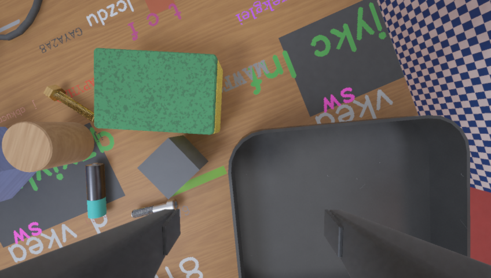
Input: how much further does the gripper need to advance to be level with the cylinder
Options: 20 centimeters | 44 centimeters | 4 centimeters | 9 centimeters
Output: 4 centimeters
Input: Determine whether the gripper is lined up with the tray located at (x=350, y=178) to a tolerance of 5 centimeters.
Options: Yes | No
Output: No
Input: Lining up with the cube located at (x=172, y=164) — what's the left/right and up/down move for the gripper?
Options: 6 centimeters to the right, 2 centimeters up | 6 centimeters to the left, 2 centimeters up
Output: 6 centimeters to the left, 2 centimeters up
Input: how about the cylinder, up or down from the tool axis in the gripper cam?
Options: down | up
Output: up
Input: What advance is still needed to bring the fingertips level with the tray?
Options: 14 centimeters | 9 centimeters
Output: 9 centimeters
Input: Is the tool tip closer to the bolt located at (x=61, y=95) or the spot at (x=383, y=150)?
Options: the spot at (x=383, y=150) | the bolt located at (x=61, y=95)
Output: the spot at (x=383, y=150)
